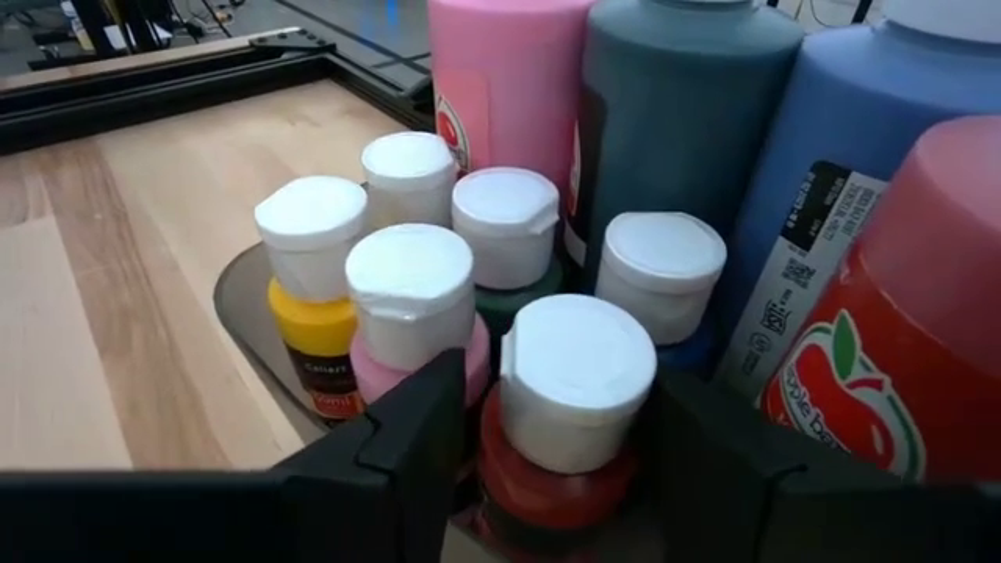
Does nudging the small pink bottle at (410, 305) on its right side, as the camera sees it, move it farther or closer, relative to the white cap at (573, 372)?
farther
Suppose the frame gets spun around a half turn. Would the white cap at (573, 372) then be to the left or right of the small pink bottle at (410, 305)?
left
